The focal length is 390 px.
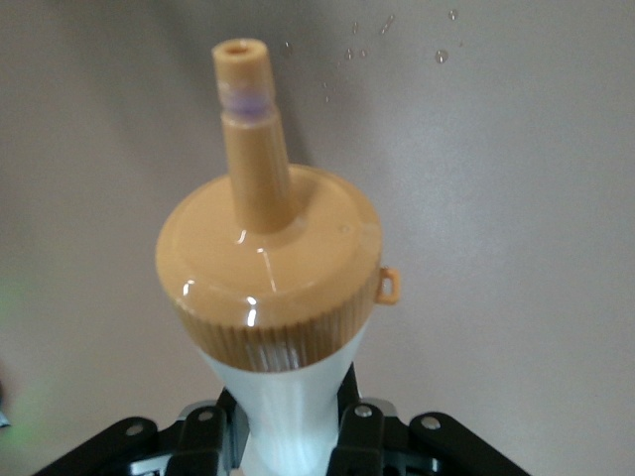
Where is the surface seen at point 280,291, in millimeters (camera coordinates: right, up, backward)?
(-9, -12, -90)

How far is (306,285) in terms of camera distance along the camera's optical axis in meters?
0.091

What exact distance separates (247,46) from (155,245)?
38.7 centimetres

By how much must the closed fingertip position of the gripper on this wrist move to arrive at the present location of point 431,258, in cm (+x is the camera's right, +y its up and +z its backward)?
(12.3, 4.1, -22.4)

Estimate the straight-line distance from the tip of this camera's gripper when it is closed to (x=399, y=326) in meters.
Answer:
0.278

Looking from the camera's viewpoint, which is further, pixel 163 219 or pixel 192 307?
pixel 163 219

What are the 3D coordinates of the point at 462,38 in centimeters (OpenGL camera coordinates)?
(11.8, 16.6, -31.4)

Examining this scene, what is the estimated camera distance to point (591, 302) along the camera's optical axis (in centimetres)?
38.1

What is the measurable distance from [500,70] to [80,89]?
1.276ft

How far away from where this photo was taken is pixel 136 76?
36.1cm

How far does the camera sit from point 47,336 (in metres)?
0.499

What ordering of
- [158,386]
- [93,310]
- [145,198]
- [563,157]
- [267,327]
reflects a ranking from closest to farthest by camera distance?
[267,327]
[563,157]
[145,198]
[93,310]
[158,386]

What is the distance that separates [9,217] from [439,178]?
477 mm

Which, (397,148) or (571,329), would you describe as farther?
(571,329)

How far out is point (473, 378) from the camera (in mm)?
433

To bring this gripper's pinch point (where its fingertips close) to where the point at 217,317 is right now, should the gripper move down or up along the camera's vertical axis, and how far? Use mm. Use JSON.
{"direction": "up", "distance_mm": 42}

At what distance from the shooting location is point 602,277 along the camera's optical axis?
0.370 meters

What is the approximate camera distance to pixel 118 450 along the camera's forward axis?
98 mm

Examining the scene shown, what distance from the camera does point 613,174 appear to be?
336mm

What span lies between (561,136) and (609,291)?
0.166m

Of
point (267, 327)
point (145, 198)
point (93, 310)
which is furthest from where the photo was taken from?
point (93, 310)

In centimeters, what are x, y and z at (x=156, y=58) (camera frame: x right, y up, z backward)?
(-15.1, 16.8, -35.2)

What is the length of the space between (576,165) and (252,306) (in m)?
0.357

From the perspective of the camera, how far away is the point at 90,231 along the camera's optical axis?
1.412 feet

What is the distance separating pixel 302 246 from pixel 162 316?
0.419 m

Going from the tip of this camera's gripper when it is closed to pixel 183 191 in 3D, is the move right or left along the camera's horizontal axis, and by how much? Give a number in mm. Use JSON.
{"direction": "left", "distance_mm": 131}

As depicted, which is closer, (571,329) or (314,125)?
(314,125)
